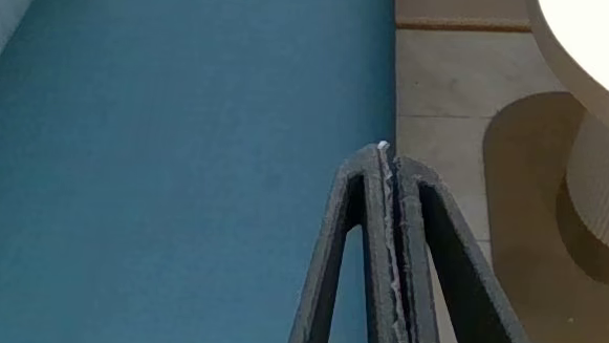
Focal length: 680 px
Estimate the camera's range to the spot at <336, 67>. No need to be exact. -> about 83 cm
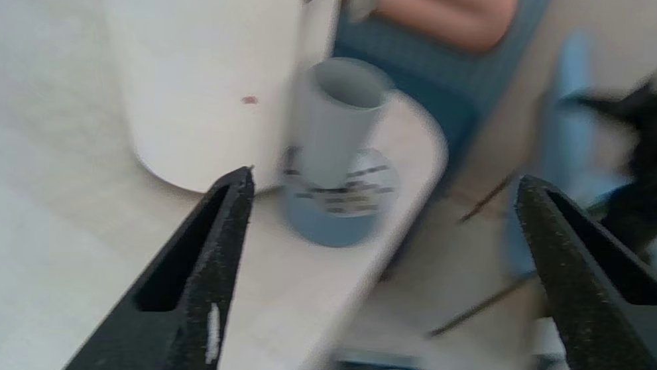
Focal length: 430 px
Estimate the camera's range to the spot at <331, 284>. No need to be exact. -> about 42 cm
